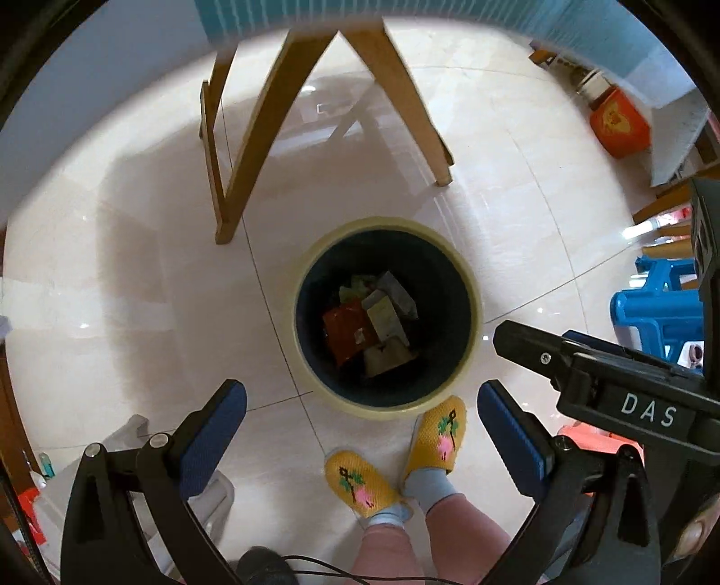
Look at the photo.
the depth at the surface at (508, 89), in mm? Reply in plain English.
The camera is 642 mm from the surface at (508, 89).

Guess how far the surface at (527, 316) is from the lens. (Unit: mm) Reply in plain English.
Depth: 579 mm.

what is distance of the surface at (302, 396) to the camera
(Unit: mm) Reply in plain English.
534 mm from the camera.

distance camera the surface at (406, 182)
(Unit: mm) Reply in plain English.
It's about 580 mm away.

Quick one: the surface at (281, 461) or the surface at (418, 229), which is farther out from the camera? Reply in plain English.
I think the surface at (281, 461).

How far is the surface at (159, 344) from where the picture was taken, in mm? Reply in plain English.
I'd estimate 514 mm.

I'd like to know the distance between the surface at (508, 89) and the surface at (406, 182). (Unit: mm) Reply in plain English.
Around 639 mm, point to point.

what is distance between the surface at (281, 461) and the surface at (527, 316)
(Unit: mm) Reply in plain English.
Best guess: 660 mm.

